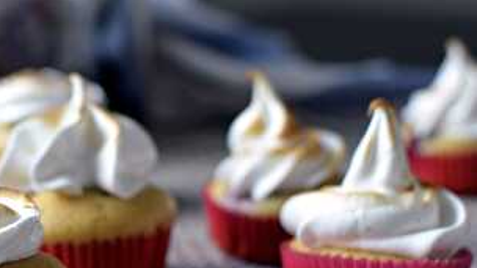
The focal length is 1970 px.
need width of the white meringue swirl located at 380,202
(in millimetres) 62
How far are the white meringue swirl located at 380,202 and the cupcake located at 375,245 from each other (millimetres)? 15
